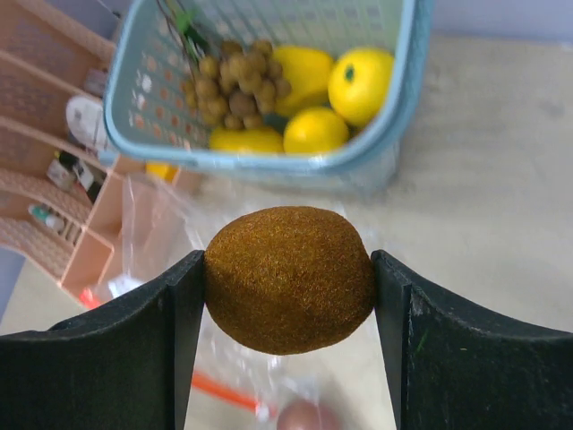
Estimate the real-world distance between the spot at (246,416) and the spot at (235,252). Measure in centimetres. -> 36.6
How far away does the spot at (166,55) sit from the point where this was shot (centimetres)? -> 38.0
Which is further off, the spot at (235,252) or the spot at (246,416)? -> spot at (246,416)
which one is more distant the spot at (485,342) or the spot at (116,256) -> spot at (116,256)
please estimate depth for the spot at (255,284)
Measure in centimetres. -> 12.3
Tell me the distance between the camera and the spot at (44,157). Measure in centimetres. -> 60.6
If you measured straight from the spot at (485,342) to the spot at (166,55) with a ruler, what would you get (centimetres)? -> 41.3
